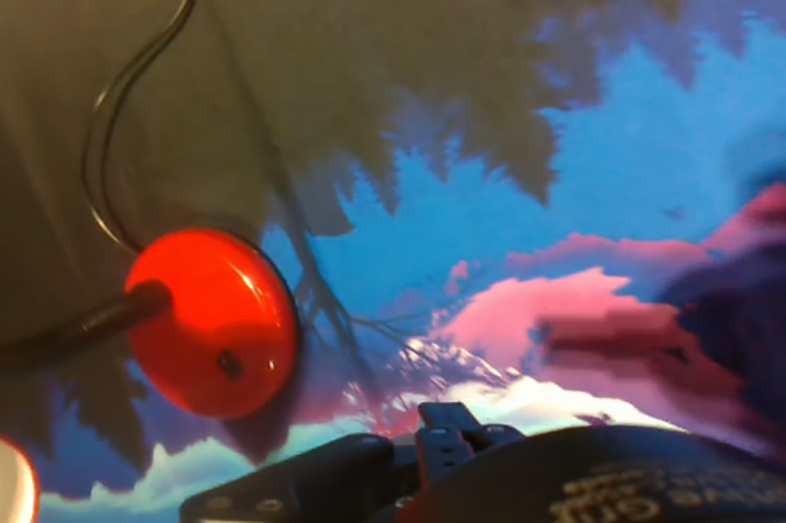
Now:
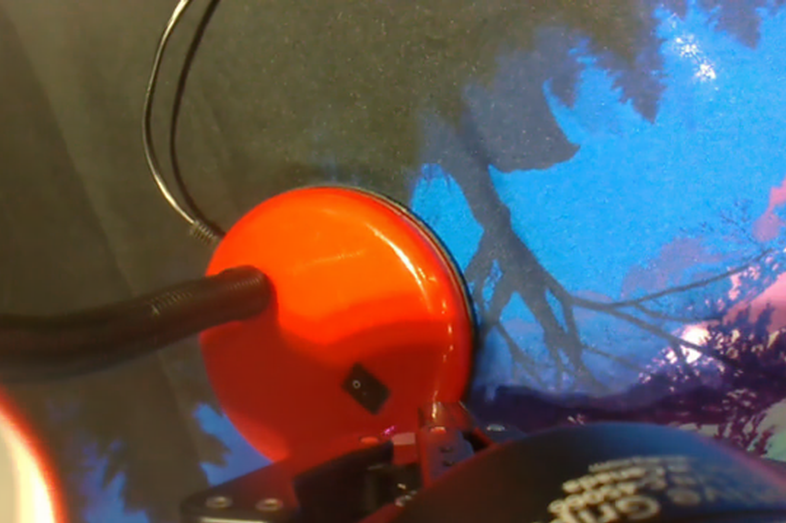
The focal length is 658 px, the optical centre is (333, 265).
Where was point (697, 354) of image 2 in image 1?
[416, 355]
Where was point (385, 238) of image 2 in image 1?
[243, 269]
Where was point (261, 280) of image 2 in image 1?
[162, 291]
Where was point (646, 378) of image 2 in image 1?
[390, 366]
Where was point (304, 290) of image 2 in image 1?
[190, 299]
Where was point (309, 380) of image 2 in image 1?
[195, 356]
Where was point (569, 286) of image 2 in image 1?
[349, 309]
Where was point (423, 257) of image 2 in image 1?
[266, 282]
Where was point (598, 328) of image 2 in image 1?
[365, 335]
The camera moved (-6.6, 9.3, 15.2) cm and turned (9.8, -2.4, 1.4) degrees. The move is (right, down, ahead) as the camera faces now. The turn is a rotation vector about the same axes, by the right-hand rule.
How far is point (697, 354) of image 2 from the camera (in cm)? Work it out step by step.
Same point in image 1: (416, 355)
Lens distortion: small
Without the rotation = (416, 355) rotated by (-9.8, 2.4, -1.4) degrees = (452, 472)
Parallax in x = 452 - 697 = -245 px
Pixels from centre = 452 - 333 = 119 px
Depth = (focal length * move right - pixels from centre * move ahead) / parallax = (658 * (-6.6) - 119 * 15.2) / (-245) = (-4342.8 - 1808.8) / (-245) = -6151.6 / (-245) = 25.1 cm
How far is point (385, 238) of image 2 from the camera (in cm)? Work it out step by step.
Same point in image 1: (243, 269)
Lens distortion: small
Without the rotation = (243, 269) rotated by (-9.8, 2.4, -1.4) degrees = (271, 384)
Parallax in y = 384 - 238 = 146 px
Pixels from centre = 384 - 265 = 119 px
Depth = (focal length * move down - pixels from centre * move ahead) / parallax = (658 * 9.3 - 119 * 15.2) / 146 = (6119.4 - 1808.8) / 146 = 4310.6 / 146 = 29.5 cm
